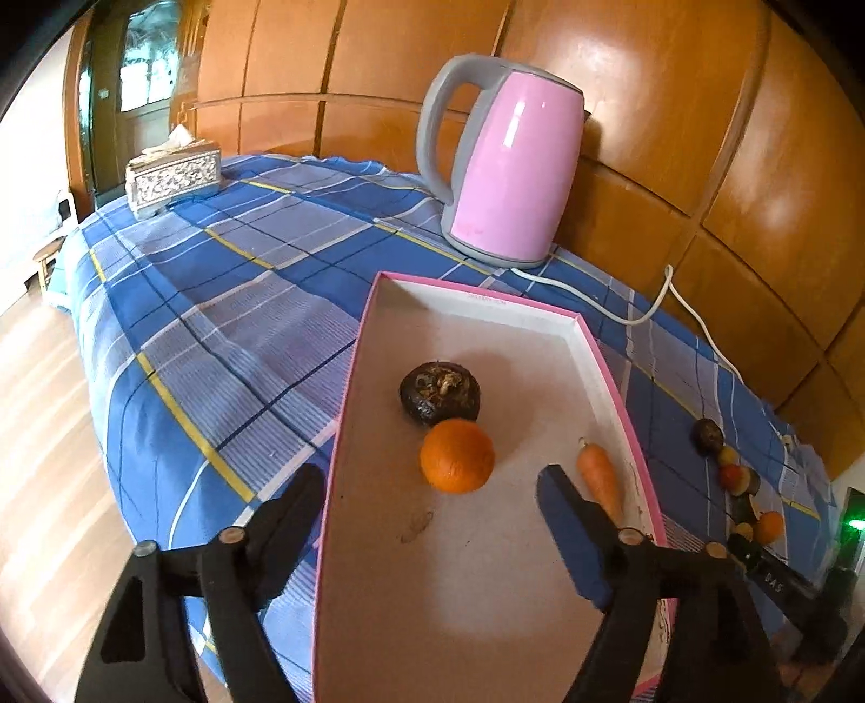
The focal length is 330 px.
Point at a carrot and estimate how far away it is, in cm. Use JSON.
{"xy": [596, 469], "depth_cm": 18.6}
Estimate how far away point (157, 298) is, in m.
0.225
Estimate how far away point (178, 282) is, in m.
0.246
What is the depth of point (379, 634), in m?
0.116
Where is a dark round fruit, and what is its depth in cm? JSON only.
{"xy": [437, 391], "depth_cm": 18.9}
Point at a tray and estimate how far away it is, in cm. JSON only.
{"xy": [443, 596], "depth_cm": 13.4}
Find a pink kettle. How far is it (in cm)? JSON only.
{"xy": [514, 162], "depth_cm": 28.2}
